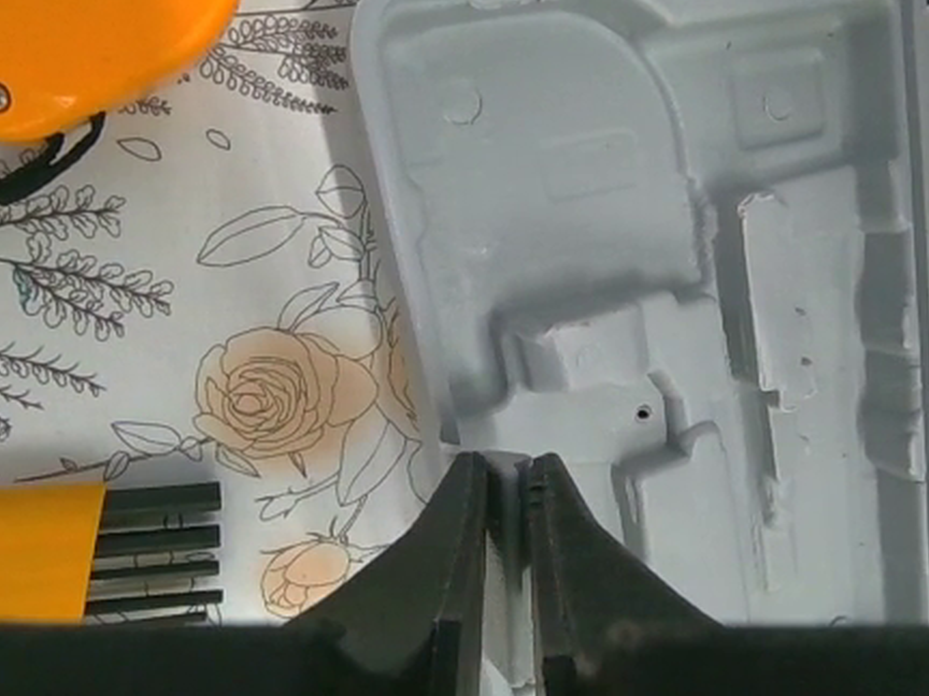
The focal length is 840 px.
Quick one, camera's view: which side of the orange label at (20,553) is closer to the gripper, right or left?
right
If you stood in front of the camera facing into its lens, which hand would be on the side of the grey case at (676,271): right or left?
left
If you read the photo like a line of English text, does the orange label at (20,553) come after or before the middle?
before
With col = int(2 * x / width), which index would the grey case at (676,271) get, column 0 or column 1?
column 1
